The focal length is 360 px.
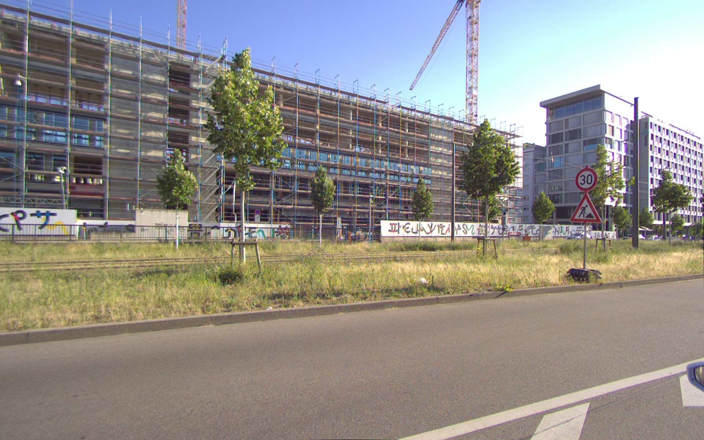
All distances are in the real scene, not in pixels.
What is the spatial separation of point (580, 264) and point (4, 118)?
4412cm

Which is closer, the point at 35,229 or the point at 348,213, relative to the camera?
the point at 35,229

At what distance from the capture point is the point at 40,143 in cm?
3435

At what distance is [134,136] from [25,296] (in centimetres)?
3649

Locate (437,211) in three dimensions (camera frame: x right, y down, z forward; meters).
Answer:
(13.99, -1.85, 60.76)

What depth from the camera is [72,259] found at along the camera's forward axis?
1507 cm

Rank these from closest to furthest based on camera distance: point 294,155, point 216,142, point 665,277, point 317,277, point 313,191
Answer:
point 317,277
point 216,142
point 665,277
point 313,191
point 294,155

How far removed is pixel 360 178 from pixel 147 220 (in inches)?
1097

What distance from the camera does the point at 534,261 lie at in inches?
490

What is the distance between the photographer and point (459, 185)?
14.9 m

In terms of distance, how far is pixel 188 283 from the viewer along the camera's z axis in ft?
25.7

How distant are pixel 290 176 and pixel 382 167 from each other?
49.2 ft

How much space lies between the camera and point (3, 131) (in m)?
32.8

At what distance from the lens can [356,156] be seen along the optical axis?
53.6 meters

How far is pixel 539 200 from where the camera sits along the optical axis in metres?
43.5

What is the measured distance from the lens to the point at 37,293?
6665 mm

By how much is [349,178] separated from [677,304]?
45.9m

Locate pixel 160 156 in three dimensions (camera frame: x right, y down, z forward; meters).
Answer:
(-21.42, -7.08, 39.80)

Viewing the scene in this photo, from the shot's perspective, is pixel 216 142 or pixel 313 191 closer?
pixel 216 142

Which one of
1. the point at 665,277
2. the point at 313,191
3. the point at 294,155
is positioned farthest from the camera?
the point at 294,155

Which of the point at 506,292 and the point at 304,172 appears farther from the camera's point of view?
the point at 304,172

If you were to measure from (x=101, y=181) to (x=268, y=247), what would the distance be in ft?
81.7

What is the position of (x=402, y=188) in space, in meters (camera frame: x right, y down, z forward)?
(7.70, -5.37, 58.43)
